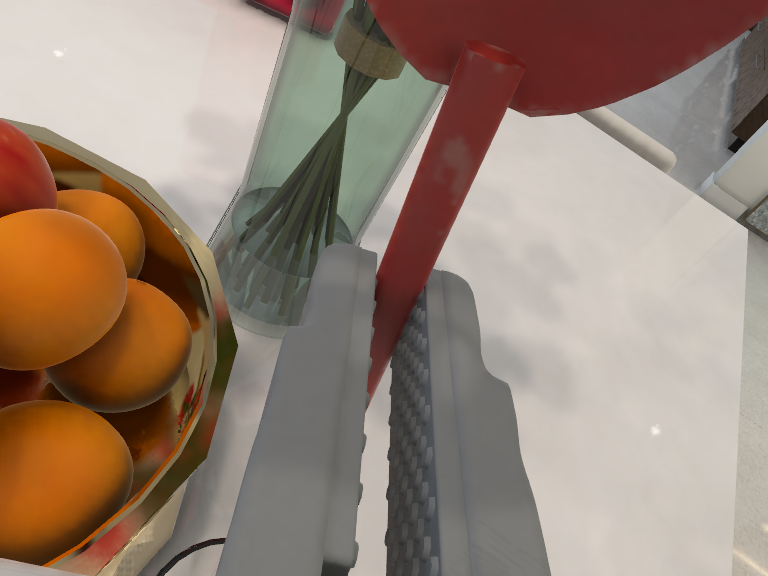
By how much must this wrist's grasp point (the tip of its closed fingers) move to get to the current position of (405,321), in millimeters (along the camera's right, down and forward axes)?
(3, 12, -22)

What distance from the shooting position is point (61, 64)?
25.43 inches

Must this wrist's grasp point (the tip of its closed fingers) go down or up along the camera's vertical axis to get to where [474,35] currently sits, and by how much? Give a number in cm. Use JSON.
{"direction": "up", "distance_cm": 3.1}

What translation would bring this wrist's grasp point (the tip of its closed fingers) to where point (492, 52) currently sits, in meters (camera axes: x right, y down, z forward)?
(0.014, -0.027, -0.057)

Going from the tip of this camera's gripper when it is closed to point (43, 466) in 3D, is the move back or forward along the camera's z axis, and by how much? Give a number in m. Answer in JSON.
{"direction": "forward", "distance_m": 0.136}

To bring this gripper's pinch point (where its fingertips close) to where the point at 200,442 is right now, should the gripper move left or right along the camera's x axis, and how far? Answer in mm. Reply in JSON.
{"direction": "left", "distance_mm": 96}

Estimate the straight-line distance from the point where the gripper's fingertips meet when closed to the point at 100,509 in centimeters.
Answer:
22.9

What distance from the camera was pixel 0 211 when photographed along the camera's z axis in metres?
0.314

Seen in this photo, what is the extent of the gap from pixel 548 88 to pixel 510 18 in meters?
0.011

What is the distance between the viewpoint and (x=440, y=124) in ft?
0.314

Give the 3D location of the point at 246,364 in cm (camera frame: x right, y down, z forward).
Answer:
(-10.8, 6.0, 49.9)

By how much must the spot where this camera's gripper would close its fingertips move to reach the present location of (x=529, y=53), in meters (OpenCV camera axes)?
(0.020, -0.028, -0.054)

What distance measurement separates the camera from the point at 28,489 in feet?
0.911

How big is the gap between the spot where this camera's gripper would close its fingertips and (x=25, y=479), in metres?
0.224

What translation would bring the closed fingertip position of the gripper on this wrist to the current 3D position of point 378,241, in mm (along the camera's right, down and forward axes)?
(-7, -43, 518)

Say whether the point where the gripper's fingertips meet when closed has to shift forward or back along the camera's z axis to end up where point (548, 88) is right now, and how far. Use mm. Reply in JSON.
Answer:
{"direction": "back", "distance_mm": 54}

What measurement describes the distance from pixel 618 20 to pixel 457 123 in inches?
1.01

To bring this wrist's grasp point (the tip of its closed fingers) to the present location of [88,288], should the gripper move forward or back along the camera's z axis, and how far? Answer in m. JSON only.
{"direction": "forward", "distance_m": 0.144}

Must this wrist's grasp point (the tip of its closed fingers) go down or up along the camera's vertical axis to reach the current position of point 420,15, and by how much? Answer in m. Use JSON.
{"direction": "up", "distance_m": 0.033}
